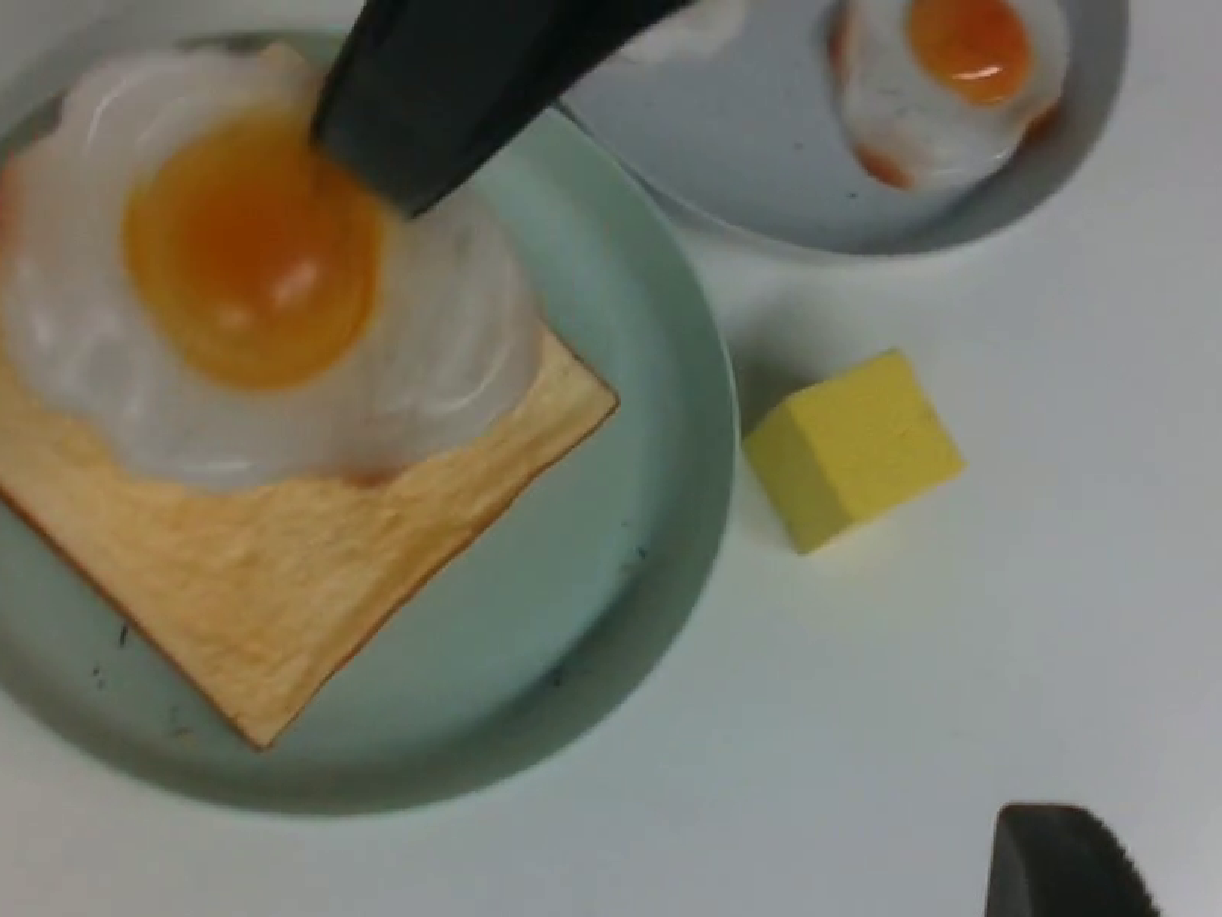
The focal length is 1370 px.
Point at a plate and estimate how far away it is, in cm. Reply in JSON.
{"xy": [524, 642], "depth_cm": 33.0}
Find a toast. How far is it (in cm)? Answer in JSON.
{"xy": [261, 579], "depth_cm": 29.6}
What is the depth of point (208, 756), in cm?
29.8
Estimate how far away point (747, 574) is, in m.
0.351
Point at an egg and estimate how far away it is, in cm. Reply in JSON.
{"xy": [281, 331], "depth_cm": 22.5}
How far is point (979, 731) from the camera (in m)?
0.358
